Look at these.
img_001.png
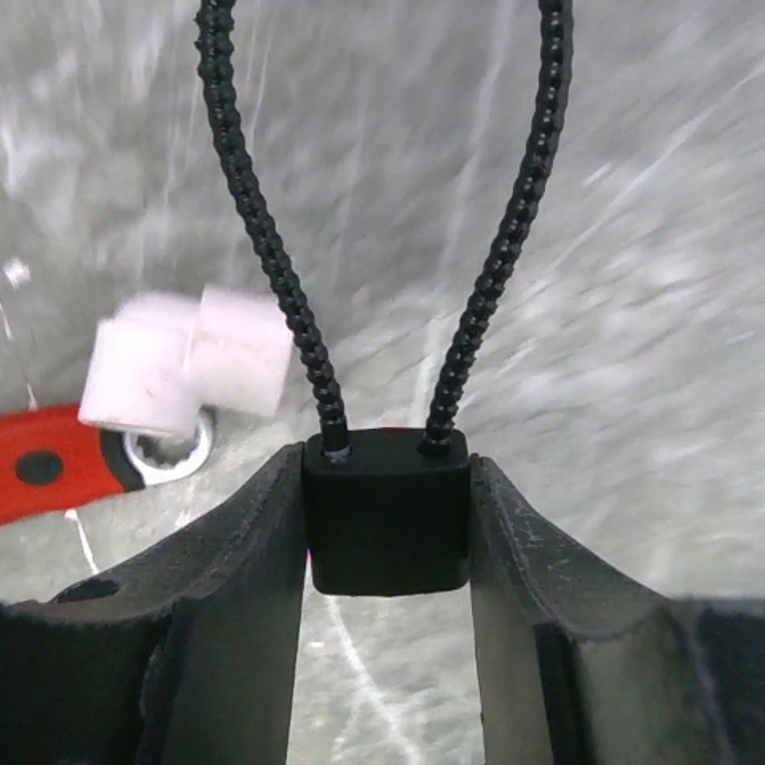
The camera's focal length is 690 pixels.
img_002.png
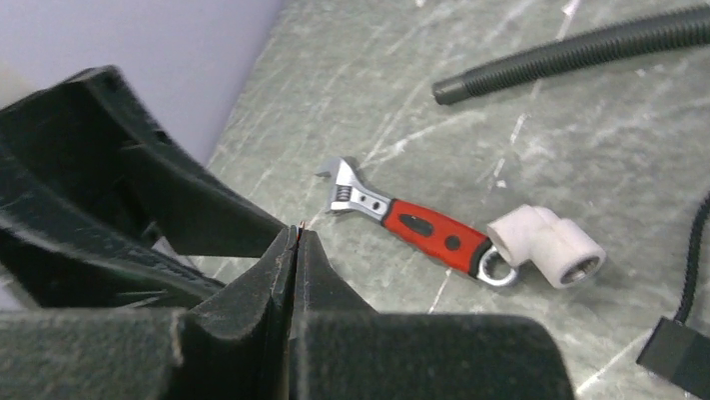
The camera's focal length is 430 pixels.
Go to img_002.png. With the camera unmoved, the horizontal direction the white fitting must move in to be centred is left.
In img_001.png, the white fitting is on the left.
